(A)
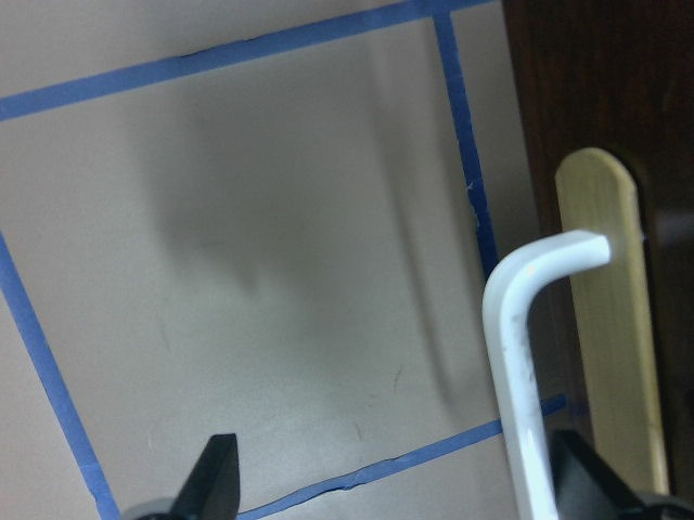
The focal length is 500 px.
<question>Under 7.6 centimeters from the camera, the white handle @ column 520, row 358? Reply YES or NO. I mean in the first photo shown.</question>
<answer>NO.</answer>
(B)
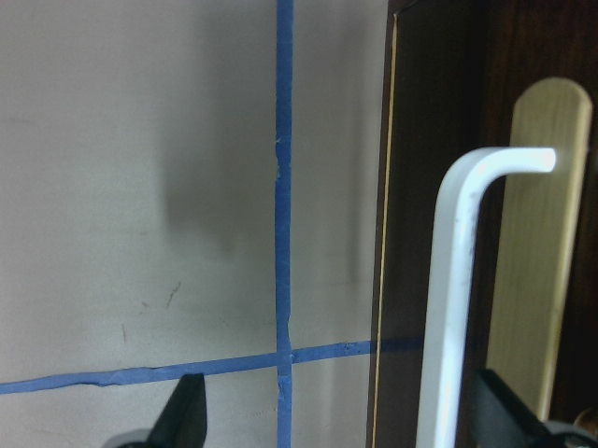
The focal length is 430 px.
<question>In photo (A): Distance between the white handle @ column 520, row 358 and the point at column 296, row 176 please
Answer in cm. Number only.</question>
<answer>14.6</answer>
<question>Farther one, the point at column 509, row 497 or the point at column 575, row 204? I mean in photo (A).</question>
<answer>point at column 509, row 497</answer>
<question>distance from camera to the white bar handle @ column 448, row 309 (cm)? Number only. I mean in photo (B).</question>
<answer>16.2</answer>
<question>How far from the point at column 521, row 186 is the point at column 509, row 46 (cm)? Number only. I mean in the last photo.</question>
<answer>5.4</answer>
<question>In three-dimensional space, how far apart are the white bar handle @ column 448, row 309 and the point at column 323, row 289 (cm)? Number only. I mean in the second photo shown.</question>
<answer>13.7</answer>
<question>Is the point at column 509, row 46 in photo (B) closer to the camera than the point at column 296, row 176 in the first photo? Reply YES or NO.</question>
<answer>YES.</answer>
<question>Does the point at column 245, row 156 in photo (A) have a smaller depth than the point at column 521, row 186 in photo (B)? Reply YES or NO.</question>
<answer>NO.</answer>
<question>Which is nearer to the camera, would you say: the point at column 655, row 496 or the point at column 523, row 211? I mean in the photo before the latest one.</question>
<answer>point at column 655, row 496</answer>
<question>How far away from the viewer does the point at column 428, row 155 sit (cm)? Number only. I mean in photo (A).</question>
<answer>27.0</answer>
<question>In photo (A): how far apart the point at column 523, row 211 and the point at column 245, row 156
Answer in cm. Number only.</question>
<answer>15.7</answer>
